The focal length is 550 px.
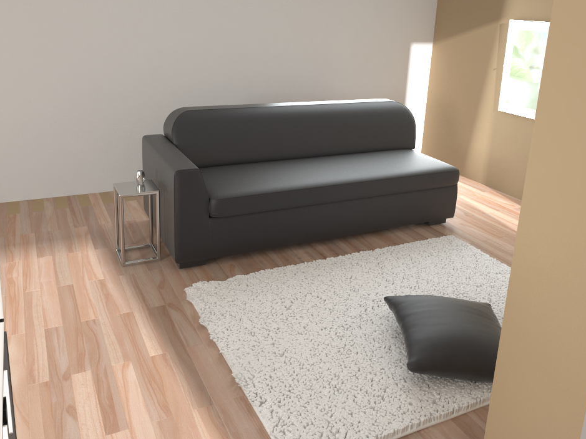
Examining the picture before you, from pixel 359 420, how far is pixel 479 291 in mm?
1349

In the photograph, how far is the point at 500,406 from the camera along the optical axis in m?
1.52

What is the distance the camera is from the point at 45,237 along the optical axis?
3.79 metres

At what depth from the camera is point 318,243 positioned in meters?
3.89

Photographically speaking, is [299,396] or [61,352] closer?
[299,396]

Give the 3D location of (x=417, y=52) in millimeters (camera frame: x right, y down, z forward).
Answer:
(1307, -1737, 5568)

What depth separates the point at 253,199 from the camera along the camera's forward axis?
11.2ft

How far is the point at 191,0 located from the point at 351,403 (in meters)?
3.42

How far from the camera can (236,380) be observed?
2.50 m

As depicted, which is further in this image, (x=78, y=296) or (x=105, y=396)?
(x=78, y=296)

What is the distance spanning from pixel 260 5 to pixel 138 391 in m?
3.43

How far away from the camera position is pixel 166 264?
3.50 meters

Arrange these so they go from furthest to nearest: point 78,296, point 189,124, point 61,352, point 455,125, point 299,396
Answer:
1. point 455,125
2. point 189,124
3. point 78,296
4. point 61,352
5. point 299,396

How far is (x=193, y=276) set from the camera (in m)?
3.38

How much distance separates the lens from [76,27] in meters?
4.07

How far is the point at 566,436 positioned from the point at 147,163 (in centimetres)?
309

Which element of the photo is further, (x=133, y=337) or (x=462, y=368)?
(x=133, y=337)

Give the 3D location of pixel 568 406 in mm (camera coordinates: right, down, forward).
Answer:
(628, 422, 1324)

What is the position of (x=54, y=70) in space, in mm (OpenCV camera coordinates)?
(-1841, -1143, 4125)

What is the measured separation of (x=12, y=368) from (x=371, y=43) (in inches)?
164

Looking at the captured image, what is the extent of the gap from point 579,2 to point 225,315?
89.3 inches

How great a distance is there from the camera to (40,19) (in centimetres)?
395

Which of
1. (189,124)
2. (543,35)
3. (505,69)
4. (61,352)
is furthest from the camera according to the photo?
(505,69)
